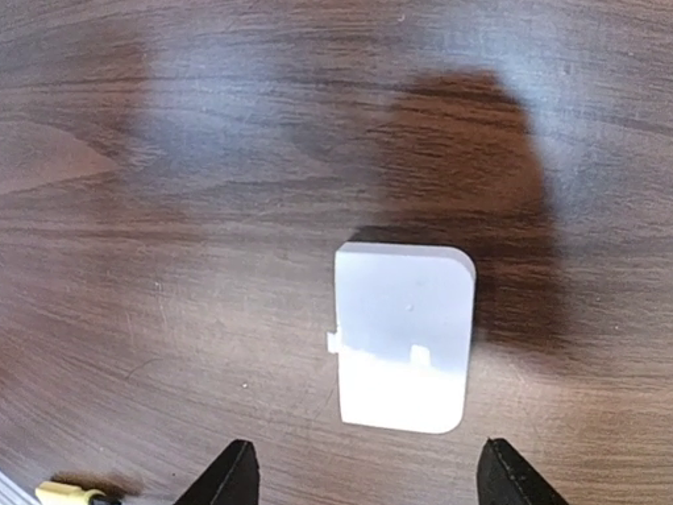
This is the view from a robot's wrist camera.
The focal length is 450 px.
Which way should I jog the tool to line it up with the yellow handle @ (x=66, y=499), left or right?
left

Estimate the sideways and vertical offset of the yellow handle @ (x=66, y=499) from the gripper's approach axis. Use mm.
181 left, 143 down

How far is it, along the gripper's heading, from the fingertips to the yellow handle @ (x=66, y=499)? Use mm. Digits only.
49

